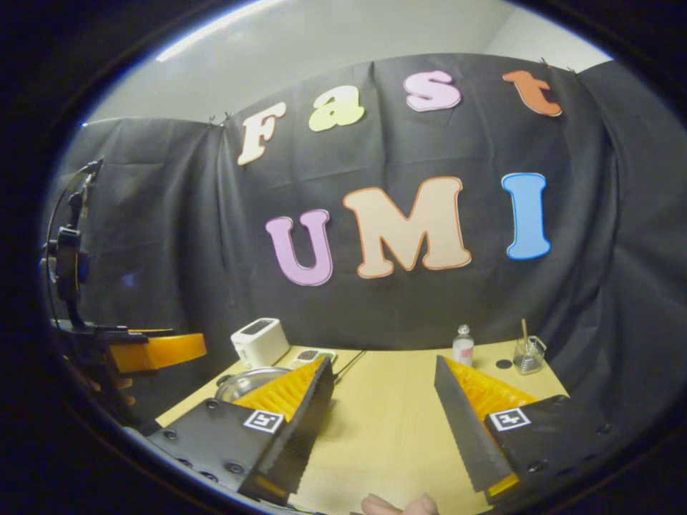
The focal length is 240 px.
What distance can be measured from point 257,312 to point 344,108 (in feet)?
3.249

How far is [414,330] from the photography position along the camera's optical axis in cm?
72.8

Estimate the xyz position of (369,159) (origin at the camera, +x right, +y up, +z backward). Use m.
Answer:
(0.074, 0.364, -0.692)

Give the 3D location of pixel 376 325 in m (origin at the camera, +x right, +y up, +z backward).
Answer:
(0.112, -0.275, -0.778)

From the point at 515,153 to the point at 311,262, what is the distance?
0.822 metres

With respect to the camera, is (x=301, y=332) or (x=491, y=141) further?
(x=301, y=332)

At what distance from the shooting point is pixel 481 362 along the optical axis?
1.838 ft

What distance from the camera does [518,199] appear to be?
534 millimetres

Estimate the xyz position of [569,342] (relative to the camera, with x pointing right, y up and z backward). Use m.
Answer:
(0.851, -0.383, -0.500)

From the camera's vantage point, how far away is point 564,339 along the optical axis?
511 millimetres

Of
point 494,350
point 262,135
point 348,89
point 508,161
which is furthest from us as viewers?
point 262,135

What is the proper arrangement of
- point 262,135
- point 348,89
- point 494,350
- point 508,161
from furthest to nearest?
1. point 262,135
2. point 348,89
3. point 494,350
4. point 508,161

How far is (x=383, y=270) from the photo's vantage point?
734 millimetres

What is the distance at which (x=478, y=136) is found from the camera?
0.547 m

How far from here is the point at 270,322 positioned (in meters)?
0.880

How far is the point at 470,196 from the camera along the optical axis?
0.594 m

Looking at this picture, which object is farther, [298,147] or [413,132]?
[298,147]

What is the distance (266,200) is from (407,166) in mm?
550

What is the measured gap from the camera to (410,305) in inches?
28.32

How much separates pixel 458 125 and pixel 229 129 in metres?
1.137

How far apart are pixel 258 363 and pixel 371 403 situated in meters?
0.442

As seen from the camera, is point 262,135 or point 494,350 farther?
point 262,135

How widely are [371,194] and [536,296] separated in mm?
679
